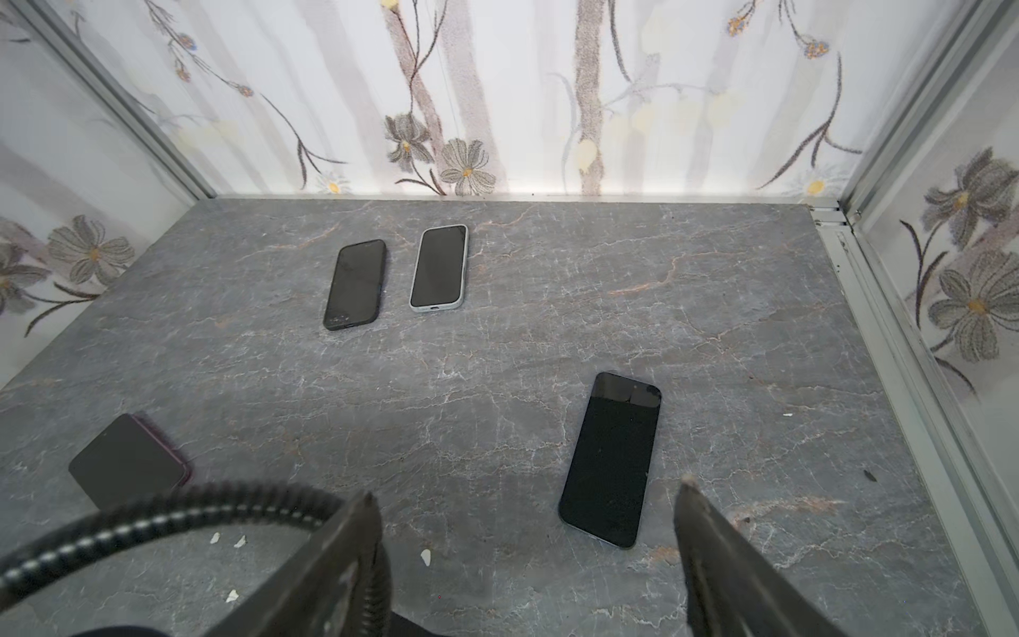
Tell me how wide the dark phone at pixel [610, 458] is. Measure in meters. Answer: about 0.069 m
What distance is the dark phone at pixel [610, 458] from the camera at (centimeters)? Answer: about 34.3 cm
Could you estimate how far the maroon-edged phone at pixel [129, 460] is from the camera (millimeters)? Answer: about 411 mm
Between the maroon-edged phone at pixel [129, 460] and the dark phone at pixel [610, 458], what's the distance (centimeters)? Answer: about 53.8 cm
